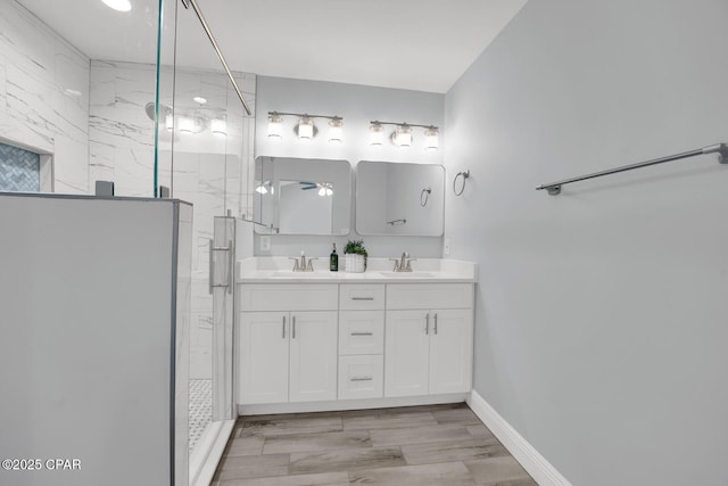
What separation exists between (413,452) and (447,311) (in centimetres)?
85

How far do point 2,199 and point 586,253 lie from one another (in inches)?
73.2

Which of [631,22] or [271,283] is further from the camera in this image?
[271,283]

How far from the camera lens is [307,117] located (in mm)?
2553

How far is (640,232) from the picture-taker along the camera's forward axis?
1.07m

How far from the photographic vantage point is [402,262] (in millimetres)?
2664

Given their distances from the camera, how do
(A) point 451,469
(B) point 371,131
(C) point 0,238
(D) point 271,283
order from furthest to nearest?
1. (B) point 371,131
2. (D) point 271,283
3. (A) point 451,469
4. (C) point 0,238

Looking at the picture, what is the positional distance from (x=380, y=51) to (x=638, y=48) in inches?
59.3

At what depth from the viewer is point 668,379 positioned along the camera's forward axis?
0.99 metres

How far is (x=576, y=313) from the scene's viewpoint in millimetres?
1351

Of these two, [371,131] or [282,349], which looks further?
[371,131]

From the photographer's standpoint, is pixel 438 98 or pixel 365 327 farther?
pixel 438 98

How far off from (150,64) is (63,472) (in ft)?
3.86

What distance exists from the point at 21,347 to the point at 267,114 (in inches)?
83.7

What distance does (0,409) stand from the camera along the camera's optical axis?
87cm

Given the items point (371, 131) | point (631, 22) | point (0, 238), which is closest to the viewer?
point (0, 238)

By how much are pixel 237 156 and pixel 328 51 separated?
936 millimetres

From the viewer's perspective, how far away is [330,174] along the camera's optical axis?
2.63 m

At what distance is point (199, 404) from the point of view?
1713 mm

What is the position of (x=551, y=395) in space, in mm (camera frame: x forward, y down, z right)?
(1479, 686, 842)

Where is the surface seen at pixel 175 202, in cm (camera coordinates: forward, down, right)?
(92, -11, -52)

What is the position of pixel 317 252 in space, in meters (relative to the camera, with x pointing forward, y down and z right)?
(2.63, 0.07, -0.37)

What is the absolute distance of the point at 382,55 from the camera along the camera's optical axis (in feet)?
7.34
